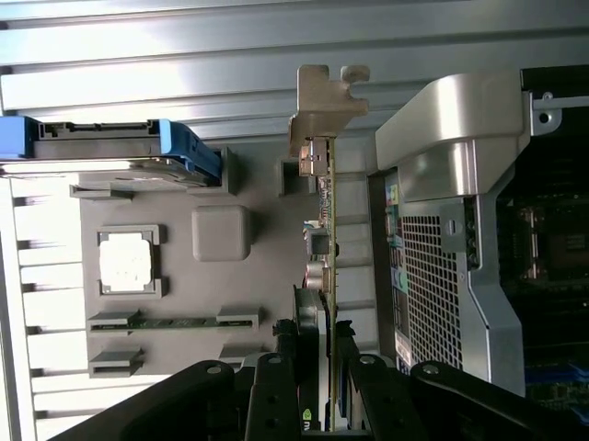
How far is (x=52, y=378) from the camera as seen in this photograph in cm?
33.7

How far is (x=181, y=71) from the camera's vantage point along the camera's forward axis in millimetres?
330

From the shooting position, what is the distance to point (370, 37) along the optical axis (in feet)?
1.084

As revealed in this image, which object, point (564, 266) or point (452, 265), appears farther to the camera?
point (564, 266)

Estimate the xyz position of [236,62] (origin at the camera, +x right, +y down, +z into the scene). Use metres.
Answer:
(-0.052, -0.149, 0.330)

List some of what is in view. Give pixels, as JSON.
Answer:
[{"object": "gpu", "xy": [324, 230]}]

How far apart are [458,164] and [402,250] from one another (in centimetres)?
11.9

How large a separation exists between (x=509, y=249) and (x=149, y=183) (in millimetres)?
301

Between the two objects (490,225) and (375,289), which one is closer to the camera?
(490,225)

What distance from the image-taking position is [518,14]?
33.1 centimetres

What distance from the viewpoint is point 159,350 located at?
1.076ft

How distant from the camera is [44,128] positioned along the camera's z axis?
175mm

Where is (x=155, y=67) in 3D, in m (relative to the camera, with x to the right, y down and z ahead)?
(-0.127, -0.144, 0.329)

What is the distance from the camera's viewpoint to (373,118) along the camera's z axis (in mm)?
332

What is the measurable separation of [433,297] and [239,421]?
16.8 cm

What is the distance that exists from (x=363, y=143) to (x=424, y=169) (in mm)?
117

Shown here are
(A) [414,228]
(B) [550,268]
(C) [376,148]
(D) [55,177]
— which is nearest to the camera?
(D) [55,177]

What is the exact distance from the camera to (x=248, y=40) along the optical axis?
32.9cm
